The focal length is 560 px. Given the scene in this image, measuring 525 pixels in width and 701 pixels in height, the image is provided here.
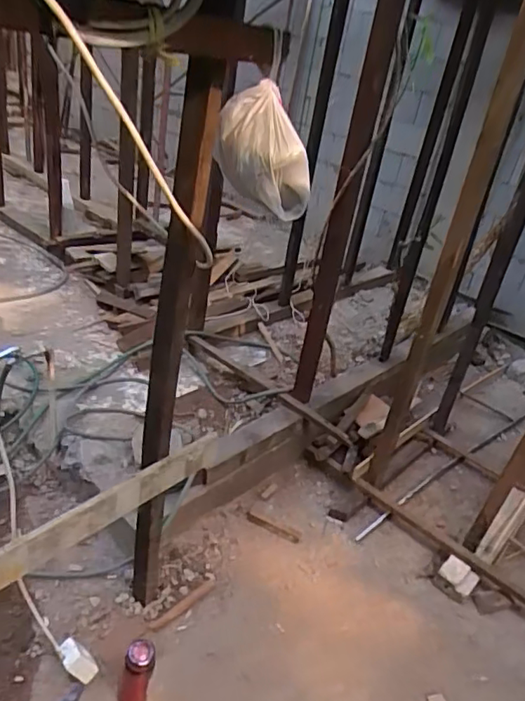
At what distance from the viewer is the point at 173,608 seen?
1.701m

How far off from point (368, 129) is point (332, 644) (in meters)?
1.613

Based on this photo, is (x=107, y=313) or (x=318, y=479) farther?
(x=107, y=313)

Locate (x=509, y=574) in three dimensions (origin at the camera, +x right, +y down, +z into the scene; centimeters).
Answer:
(88.2, 79.9, 199.2)

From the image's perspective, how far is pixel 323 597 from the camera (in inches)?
72.28

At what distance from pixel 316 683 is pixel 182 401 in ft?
3.634

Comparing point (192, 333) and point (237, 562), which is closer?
point (237, 562)

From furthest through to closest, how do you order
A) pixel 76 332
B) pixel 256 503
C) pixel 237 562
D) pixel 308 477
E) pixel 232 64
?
pixel 76 332 → pixel 308 477 → pixel 256 503 → pixel 237 562 → pixel 232 64

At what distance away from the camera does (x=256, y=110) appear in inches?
42.13

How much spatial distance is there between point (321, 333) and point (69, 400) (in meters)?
1.011

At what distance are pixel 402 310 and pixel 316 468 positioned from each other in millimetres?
981

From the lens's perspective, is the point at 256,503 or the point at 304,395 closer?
the point at 256,503

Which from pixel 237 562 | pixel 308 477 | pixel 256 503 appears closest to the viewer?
pixel 237 562

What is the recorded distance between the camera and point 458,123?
7.739 feet

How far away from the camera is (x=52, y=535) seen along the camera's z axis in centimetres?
120.5

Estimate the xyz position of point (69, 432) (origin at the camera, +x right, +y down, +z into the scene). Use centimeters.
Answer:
(-67.8, 28.8, 196.8)

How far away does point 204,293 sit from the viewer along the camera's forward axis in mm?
2358

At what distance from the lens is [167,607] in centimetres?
170.2

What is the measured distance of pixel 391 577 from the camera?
1.938 metres

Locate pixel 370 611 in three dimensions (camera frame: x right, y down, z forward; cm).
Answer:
(34.9, 84.4, 180.9)

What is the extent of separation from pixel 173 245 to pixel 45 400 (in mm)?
1307

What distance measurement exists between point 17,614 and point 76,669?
0.268 metres

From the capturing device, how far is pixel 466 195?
5.277ft
